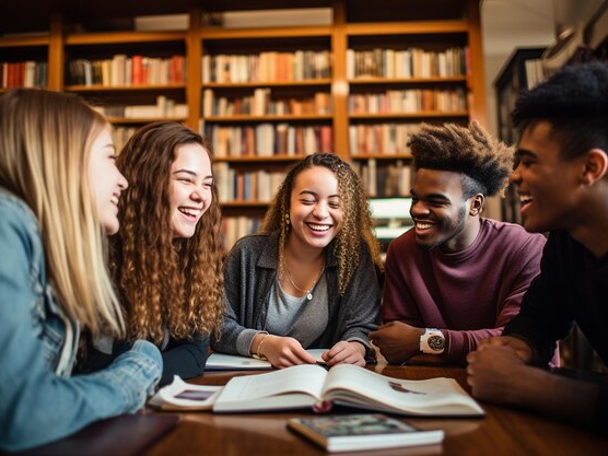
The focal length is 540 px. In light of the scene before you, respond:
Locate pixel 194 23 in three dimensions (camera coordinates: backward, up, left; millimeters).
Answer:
(-4173, 1569, 842)

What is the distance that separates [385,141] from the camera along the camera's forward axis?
13.6 ft

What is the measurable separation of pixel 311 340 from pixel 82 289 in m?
0.99

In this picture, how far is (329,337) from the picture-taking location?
1.77m

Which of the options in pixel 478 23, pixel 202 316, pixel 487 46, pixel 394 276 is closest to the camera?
pixel 202 316

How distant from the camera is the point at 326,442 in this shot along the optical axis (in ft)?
2.38

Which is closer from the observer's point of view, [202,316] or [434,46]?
[202,316]

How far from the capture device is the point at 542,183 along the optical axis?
110cm

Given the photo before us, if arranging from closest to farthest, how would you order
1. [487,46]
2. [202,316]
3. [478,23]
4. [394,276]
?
1. [202,316]
2. [394,276]
3. [478,23]
4. [487,46]

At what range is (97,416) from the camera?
2.63 feet

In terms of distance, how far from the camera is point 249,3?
4.22 meters

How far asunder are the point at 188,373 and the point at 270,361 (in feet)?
0.81

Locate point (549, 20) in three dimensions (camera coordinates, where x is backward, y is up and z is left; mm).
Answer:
(-4902, 1890, -2234)

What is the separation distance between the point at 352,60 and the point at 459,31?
0.82 meters

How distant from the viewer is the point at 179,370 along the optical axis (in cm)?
122

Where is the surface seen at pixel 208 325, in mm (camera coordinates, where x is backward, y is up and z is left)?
(-1469, -263, 258)

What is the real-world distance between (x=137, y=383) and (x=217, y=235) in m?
0.79

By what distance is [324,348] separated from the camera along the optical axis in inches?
69.0

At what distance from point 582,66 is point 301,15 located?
4197 millimetres

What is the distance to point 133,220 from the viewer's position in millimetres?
1464

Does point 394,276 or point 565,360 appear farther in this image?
point 565,360

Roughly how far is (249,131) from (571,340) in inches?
107

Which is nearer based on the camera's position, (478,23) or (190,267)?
(190,267)
